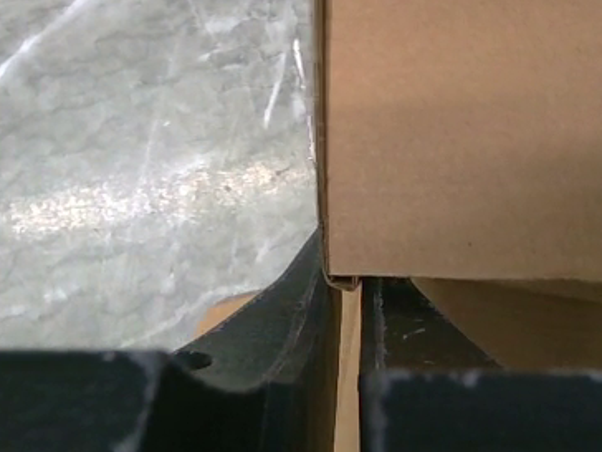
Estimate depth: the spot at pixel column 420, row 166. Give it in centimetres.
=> The spot at pixel column 420, row 166 sits about 10.1 centimetres away.
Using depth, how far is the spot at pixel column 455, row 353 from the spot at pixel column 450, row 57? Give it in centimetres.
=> 4.8 centimetres
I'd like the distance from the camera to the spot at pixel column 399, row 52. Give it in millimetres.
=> That's 102 millimetres.
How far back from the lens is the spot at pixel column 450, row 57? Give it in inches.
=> It's roughly 4.0 inches from the lens.
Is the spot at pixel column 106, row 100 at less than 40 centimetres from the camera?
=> yes
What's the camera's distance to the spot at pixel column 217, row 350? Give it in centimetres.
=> 8.3 centimetres.
